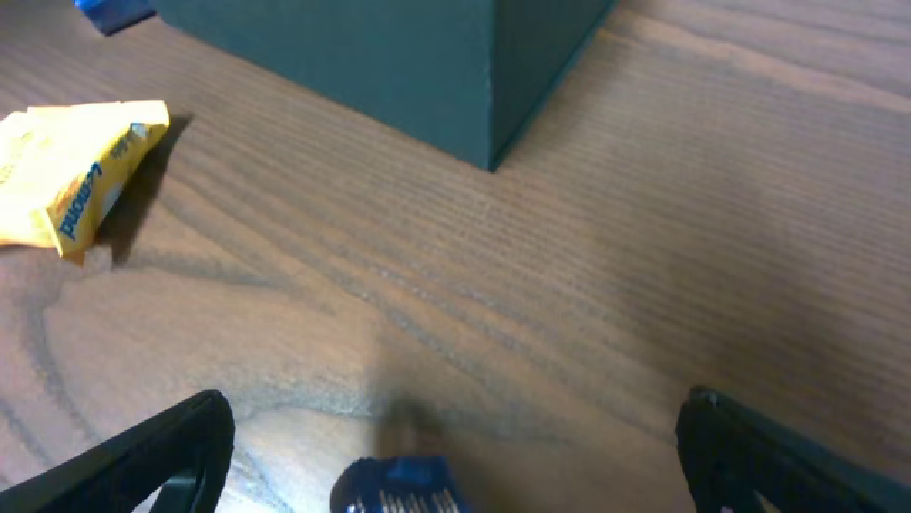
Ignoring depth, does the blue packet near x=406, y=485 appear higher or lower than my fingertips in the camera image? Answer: lower
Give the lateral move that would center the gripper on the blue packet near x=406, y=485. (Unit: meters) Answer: left: 0.012 m
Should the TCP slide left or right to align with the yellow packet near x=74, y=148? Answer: left
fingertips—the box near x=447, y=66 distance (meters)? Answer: about 0.112 m
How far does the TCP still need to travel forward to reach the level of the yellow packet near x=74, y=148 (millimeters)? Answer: about 103 mm
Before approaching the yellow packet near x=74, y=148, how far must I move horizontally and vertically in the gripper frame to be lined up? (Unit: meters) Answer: left: 0.145 m, then up: 0.035 m
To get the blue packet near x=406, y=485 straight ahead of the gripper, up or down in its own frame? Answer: down
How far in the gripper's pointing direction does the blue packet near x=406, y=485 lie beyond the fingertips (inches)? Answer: about 0.5 in
